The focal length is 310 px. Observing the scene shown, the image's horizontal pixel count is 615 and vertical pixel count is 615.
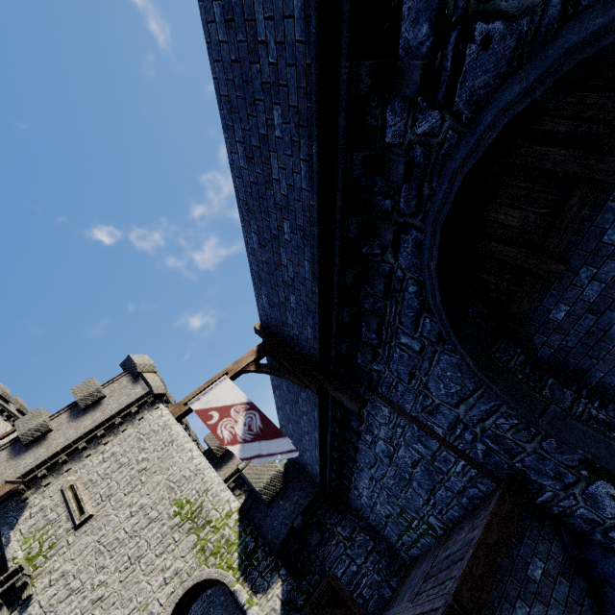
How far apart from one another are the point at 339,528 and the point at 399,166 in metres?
15.1

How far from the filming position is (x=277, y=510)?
46.1 ft

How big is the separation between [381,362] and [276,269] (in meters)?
3.21

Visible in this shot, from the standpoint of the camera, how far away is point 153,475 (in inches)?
642

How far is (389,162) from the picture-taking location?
425 centimetres

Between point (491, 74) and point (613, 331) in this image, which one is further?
point (613, 331)

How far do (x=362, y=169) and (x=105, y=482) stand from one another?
19.8 m

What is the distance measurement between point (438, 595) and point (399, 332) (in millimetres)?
4510

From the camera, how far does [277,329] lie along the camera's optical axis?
8.84m

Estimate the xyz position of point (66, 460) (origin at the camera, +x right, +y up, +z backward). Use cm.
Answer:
(-1317, -839, -1683)

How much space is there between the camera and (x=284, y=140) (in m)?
4.93

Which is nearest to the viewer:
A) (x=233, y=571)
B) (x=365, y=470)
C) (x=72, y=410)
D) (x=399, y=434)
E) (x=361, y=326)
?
(x=361, y=326)

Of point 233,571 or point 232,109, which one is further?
point 233,571

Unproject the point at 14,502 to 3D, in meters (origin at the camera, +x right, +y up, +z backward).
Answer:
(-14.82, -9.85, -15.57)

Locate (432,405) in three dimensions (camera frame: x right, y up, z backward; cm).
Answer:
(262, -204, -642)

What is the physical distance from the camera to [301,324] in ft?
25.2

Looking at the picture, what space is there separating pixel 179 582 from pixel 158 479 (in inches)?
186

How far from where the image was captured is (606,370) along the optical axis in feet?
15.3

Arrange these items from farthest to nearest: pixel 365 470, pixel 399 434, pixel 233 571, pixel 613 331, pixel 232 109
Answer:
pixel 233 571 > pixel 365 470 > pixel 399 434 > pixel 232 109 > pixel 613 331

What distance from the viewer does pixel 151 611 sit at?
12.5 metres

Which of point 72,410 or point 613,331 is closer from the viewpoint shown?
point 613,331

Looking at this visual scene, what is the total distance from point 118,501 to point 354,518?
11.7 metres

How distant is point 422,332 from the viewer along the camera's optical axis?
18.4ft
